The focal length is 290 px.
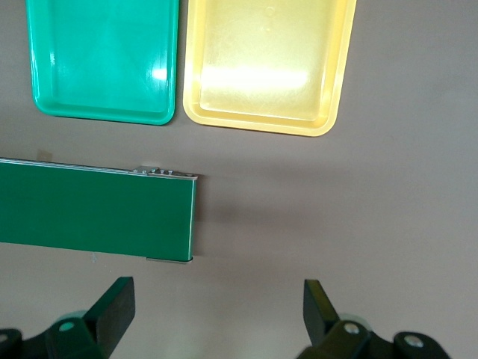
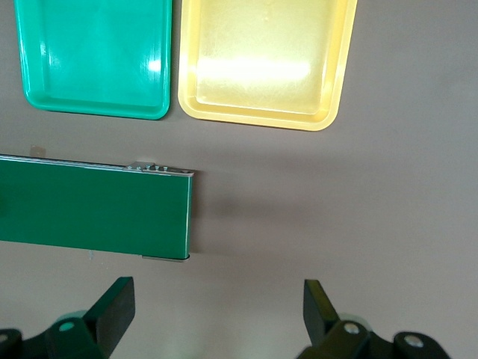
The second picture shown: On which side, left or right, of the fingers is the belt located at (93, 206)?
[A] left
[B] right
A
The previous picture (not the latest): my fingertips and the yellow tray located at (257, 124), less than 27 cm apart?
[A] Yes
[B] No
B
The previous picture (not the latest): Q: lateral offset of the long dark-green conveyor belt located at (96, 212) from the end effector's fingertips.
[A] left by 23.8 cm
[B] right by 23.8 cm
A
